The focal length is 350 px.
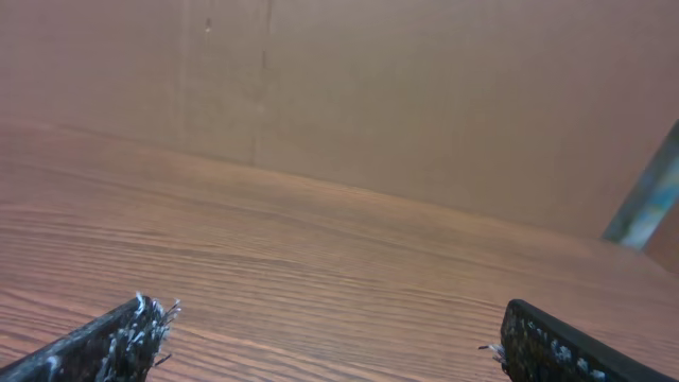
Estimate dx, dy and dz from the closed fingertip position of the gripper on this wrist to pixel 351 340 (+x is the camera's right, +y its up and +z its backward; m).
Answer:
(0.014, -0.106, -0.227)

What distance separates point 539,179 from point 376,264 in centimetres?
37.4

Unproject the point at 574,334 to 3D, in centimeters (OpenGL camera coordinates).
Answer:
(5.0, -3.0, -7.1)

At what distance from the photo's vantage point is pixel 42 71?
60.8cm

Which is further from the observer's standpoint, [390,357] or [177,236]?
[177,236]

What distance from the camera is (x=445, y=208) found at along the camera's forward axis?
2.067 ft

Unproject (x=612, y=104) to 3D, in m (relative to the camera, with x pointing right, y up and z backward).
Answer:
(0.446, 0.137, -0.550)

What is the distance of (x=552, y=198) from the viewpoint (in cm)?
61.9

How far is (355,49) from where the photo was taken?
0.551 metres

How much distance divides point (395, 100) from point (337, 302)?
0.357m

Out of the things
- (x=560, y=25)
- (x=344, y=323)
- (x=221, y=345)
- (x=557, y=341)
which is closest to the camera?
(x=557, y=341)

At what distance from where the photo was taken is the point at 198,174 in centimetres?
56.4

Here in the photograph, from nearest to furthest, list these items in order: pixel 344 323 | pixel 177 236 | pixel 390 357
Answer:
pixel 390 357
pixel 344 323
pixel 177 236

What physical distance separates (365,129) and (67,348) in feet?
1.842

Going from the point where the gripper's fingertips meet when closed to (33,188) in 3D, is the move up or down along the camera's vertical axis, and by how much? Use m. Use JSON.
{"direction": "up", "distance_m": 0.036}

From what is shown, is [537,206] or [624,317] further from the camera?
[537,206]

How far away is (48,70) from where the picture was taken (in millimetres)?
607

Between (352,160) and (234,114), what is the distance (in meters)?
0.225

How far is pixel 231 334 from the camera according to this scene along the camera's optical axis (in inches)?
11.88

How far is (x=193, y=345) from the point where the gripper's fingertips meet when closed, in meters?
0.244

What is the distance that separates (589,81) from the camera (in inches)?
21.27

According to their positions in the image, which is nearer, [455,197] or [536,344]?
[536,344]

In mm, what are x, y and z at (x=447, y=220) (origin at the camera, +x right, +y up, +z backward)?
(188, -53, -585)

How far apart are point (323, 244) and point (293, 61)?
1.017ft

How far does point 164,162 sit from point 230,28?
249mm

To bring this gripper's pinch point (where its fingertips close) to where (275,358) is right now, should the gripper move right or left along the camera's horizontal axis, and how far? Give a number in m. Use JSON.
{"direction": "left", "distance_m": 0.052}

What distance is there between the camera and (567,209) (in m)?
0.625
